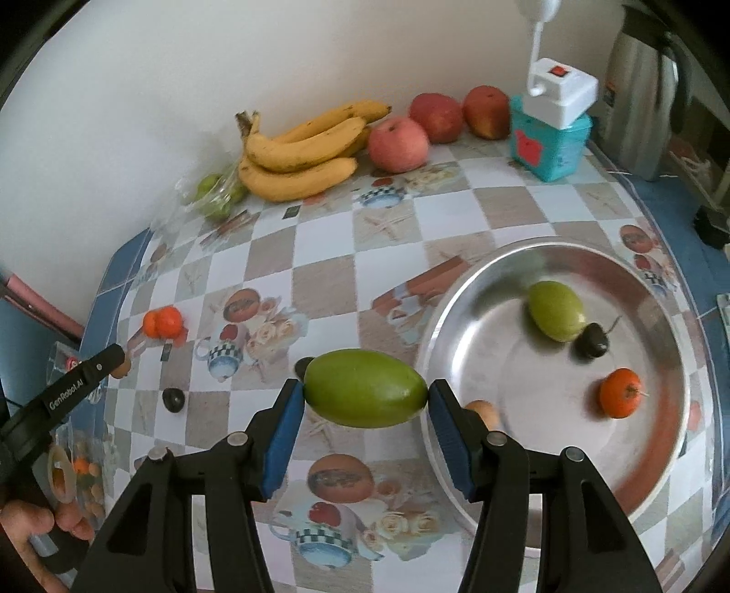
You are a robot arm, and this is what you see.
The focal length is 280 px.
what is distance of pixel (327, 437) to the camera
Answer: The camera is 20.1 centimeters from pixel (327, 437).
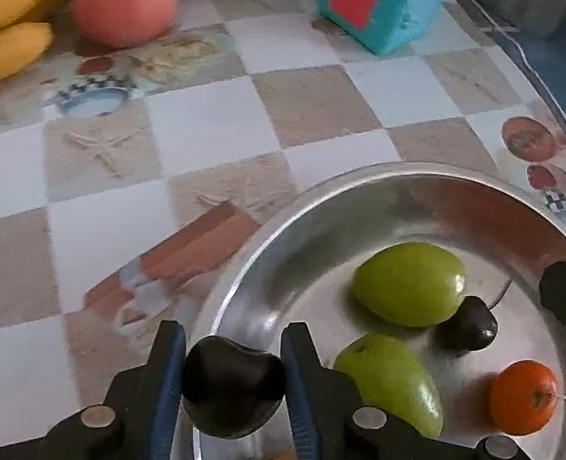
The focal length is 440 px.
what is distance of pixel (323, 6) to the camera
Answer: The camera is 29.8 centimeters from pixel (323, 6).
